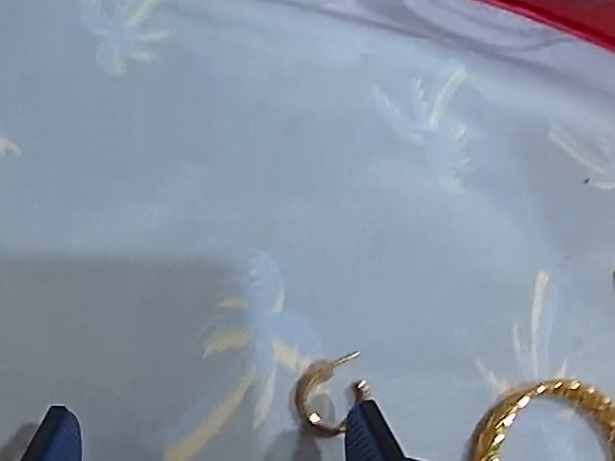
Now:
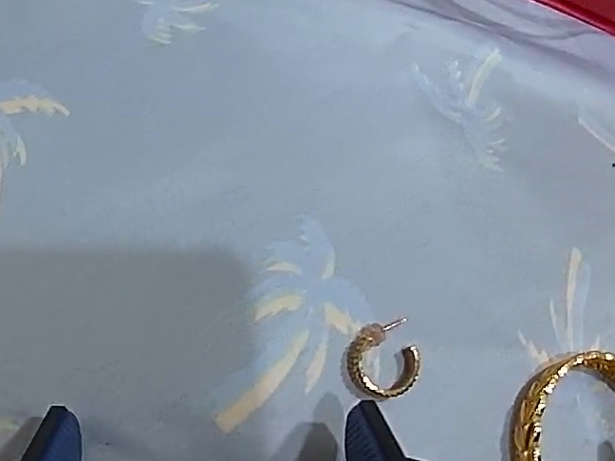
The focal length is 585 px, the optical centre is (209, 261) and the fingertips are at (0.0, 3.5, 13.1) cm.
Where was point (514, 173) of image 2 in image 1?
[479, 194]
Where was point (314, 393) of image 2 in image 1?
[263, 429]
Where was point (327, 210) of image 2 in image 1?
[283, 241]
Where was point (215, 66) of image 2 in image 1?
[173, 96]
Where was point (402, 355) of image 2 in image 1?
[352, 390]
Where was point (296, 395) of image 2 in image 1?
[243, 432]
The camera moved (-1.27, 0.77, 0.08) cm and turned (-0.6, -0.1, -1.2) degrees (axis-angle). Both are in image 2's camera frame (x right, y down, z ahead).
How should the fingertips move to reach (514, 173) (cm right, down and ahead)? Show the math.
Match in image 1: (479, 194)
Lens distortion: too large to triangulate
Depth by eye ≈ 17.2 cm
Right of the camera ≈ 10.0 cm
Down from the camera ≈ -2.9 cm
From the fingertips = (right, down, depth) − fingertips = (10.0, -2.9, 17.2) − (0.0, 3.5, 13.1) = (10.0, -6.4, 4.1) cm
Would the fingertips close on that exact spot? no
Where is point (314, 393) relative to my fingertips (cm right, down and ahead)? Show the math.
Match in image 1: (263, 429)
Lens distortion: small
Corrected for the turn = (263, 429) rotated by (0.6, 0.1, 1.2) degrees = (260, 424)
Disparity in x = 260 − 314 = -54 px
Pixels from centre = 260 − 209 = 51 px
Depth = (focal length × move right − pixels from centre × move ahead) / disparity = (585 × (-1.27) − 51 × 0.08) / (-54) = (-742.95 − 4.08) / (-54) = -747.03 / (-54) = 13.8 cm
Right of the camera ≈ 2.6 cm
Down from the camera ≈ 3.2 cm
From the fingertips = (right, down, depth) − fingertips = (2.6, 3.2, 13.8) − (0.0, 3.5, 13.1) = (2.6, -0.3, 0.7) cm
Would the fingertips close on that exact spot? maybe
